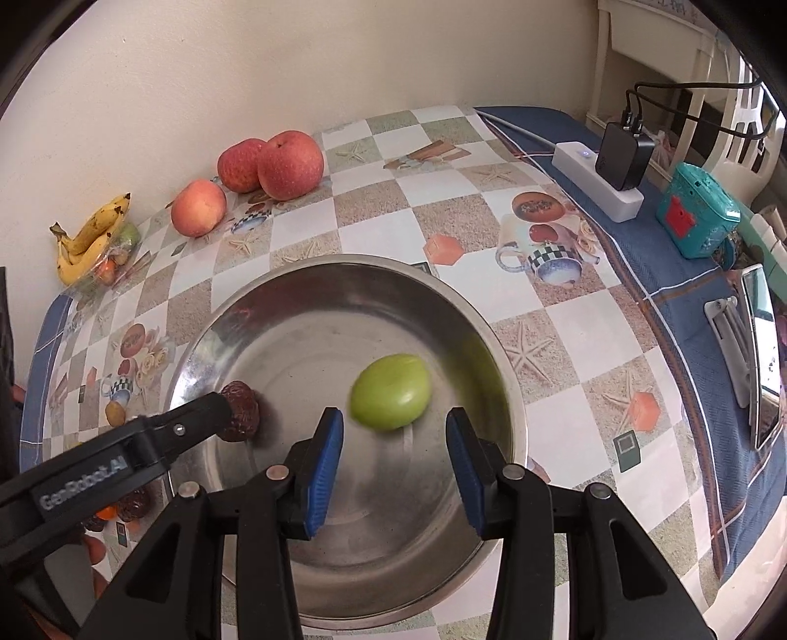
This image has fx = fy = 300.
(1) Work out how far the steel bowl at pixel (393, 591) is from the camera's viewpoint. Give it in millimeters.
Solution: Its depth is about 120 mm.
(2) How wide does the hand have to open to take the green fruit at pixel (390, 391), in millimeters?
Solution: It measures about 48 mm.
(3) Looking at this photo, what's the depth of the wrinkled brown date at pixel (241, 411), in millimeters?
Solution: Roughly 171 mm from the viewpoint.
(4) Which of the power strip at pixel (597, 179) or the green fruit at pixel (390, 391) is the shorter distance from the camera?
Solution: The green fruit sits closer.
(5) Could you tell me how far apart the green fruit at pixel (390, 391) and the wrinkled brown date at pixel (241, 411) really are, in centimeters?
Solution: Looks like 9.6 cm.
